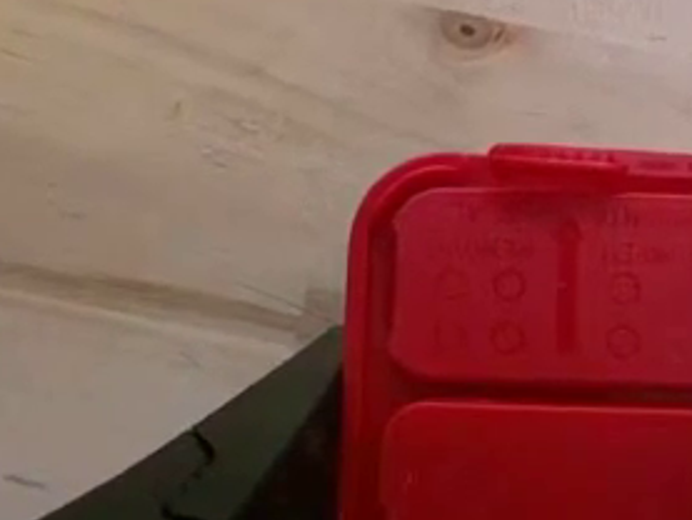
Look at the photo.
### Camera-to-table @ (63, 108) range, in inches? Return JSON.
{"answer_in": 7.4}

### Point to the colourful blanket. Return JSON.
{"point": null}

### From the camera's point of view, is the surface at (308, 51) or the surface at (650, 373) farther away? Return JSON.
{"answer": "surface at (308, 51)"}

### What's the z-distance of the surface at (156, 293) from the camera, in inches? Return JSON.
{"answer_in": 7.1}

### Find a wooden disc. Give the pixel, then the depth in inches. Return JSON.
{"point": null, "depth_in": null}

